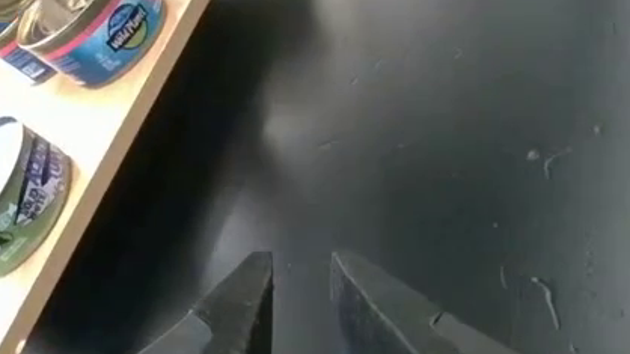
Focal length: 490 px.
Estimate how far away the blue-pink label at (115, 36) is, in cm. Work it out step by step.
Real span ≈ 3.1 cm
Opposite edges: (97, 18), (138, 59)
Span in the image = √((138 - 97)² + (59 - 18)²) = 58 px
Depth = focal length · real span / span in the image = 490 · 3.1 / 58 = 26.2 cm
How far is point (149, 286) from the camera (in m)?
0.255
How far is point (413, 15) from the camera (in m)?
0.249
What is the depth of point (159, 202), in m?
0.284
